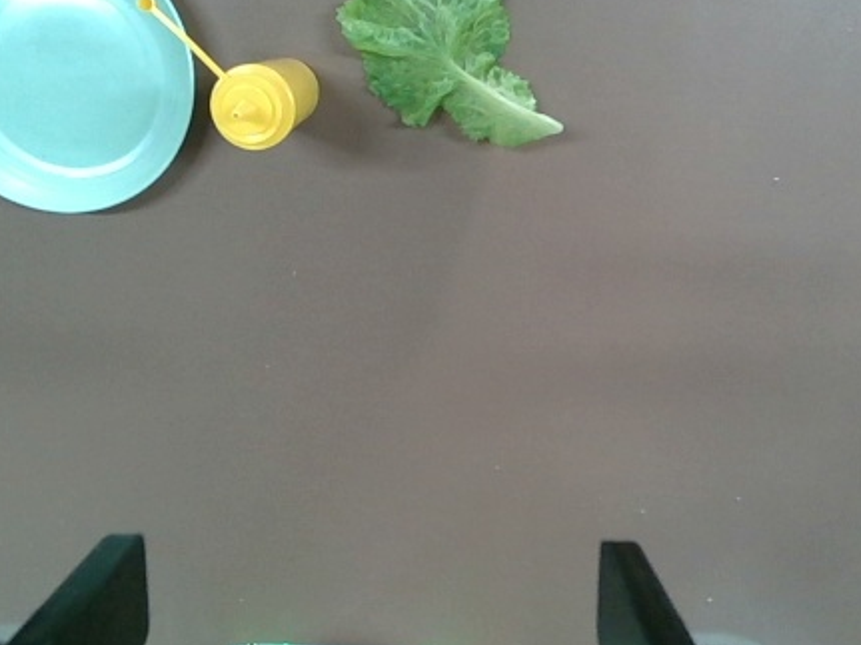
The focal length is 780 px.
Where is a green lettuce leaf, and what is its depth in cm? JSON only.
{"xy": [428, 24], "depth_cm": 53.9}
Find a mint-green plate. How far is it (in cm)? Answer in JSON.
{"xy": [54, 88], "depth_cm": 56.0}
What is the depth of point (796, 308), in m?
0.62
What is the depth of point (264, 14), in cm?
55.4
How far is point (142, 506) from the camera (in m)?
0.67
